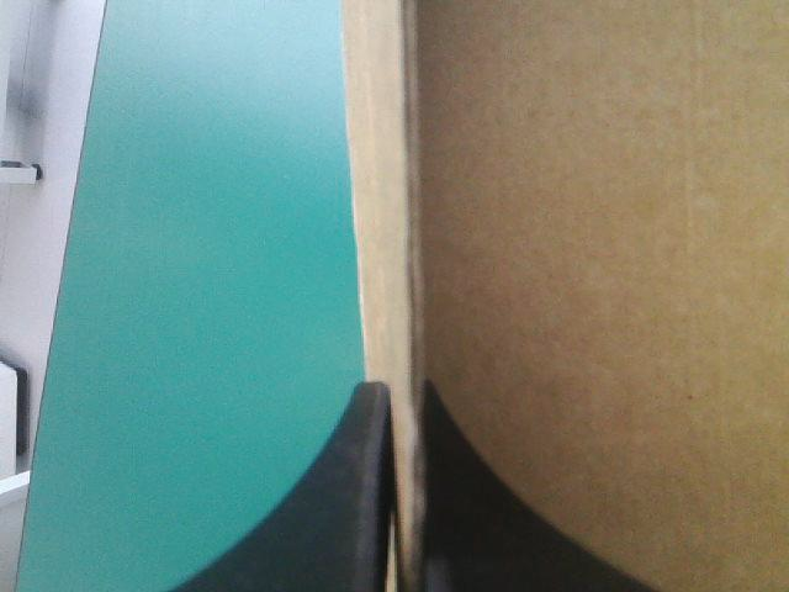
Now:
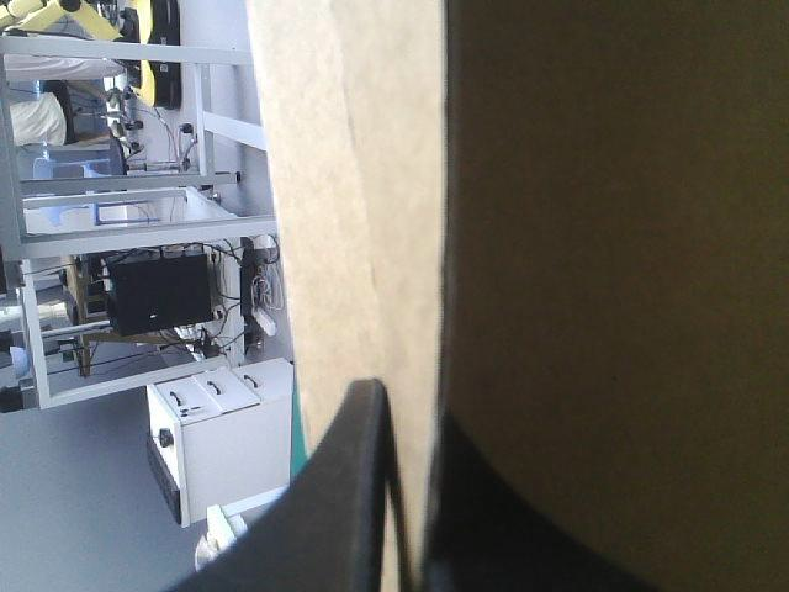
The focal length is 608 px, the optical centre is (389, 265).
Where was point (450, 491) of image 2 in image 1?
on the gripper
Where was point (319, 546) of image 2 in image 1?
on the gripper
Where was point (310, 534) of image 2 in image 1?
on the gripper
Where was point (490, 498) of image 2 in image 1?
on the gripper
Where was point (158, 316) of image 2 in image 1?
out of view
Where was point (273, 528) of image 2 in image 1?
on the gripper
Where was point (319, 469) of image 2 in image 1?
on the gripper
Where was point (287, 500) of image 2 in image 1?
on the gripper
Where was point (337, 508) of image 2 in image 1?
on the gripper
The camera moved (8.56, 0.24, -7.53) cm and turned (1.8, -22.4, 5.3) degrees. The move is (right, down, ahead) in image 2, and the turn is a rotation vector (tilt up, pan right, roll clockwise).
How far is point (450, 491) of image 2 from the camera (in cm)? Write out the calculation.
In image 1: it moves with the camera, so can't triangulate
Depth ≈ 7.8 cm
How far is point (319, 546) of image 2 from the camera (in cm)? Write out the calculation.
In image 1: it moves with the camera, so can't triangulate
Depth ≈ 6.7 cm
